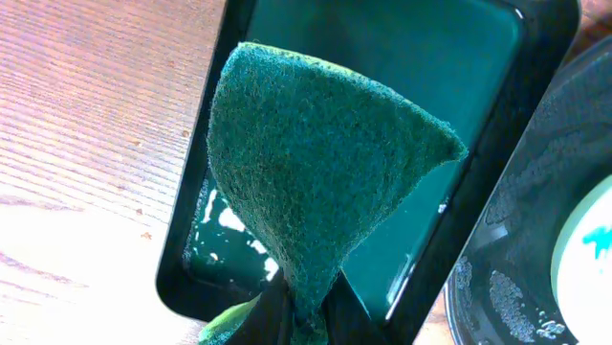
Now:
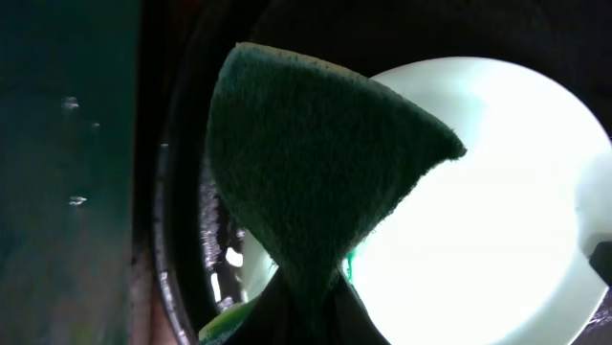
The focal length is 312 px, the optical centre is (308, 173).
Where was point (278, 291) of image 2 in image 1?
on the gripper
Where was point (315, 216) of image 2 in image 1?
moved
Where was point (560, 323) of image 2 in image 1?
out of view
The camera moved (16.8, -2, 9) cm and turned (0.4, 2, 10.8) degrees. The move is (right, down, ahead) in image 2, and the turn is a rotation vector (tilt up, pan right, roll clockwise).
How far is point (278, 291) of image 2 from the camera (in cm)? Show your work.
Same point in image 1: it moves with the camera, so can't triangulate
Depth ≈ 7.4 cm
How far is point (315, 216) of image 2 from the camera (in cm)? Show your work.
Same point in image 1: it moved, so can't triangulate
Depth ≈ 8.2 cm
